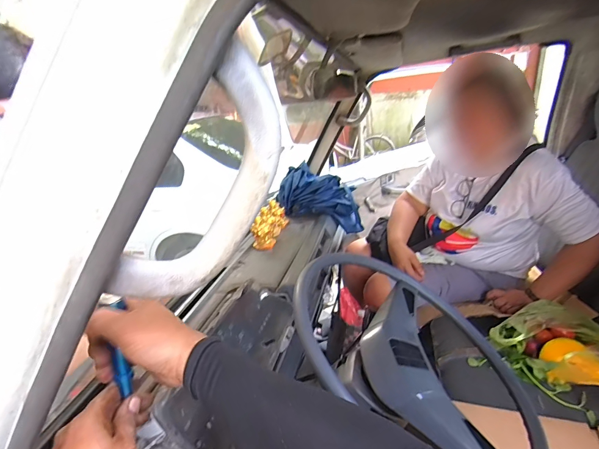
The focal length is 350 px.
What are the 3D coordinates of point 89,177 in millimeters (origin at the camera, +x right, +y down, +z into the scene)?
(-108, -24, 181)

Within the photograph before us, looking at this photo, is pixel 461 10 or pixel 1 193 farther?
pixel 461 10

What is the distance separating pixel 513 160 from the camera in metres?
0.97

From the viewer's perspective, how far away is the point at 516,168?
100.7 centimetres

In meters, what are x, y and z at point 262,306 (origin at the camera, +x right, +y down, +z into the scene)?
(-0.077, 0.172, 0.726)

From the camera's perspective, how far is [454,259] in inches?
46.44

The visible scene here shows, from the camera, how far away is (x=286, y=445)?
28.7 cm

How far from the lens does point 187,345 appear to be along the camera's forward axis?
358 mm

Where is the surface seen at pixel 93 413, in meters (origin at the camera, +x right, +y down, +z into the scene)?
(-0.209, 0.192, 0.355)

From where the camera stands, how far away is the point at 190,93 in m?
0.18

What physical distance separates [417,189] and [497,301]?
0.47 metres

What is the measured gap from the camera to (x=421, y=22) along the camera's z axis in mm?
1295

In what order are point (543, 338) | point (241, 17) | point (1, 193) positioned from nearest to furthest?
1. point (1, 193)
2. point (241, 17)
3. point (543, 338)

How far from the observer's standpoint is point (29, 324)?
0.20 m

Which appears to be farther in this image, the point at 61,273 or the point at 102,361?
the point at 102,361

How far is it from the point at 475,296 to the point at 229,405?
1.07 m

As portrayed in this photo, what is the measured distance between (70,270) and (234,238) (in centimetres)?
9.4

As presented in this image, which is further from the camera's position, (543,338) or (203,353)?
(543,338)

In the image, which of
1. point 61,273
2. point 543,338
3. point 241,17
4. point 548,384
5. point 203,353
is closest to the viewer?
point 241,17

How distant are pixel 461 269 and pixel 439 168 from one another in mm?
356

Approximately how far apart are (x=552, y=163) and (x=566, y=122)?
488 mm

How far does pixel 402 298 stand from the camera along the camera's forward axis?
0.61 m
